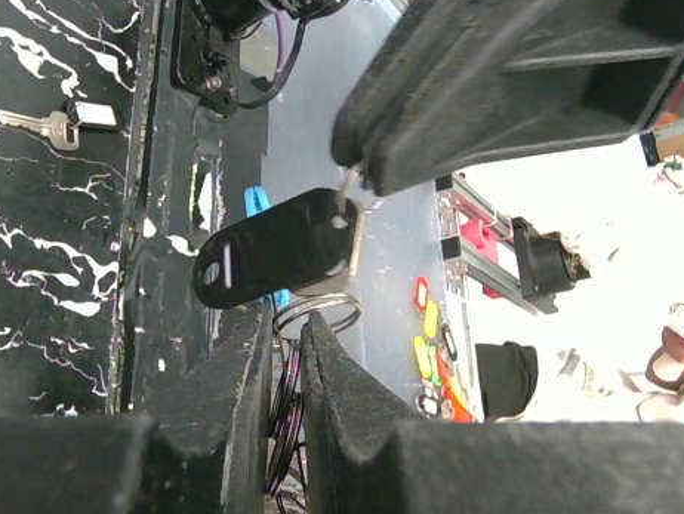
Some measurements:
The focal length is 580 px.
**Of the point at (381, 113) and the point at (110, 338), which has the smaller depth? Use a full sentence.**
Comparing the point at (381, 113) and the point at (110, 338), the smaller distance from the camera belongs to the point at (381, 113).

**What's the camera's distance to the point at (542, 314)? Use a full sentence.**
From where the picture was taken, the point at (542, 314) is about 1.134 meters away.

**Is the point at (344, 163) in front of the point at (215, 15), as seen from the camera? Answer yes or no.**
Yes.

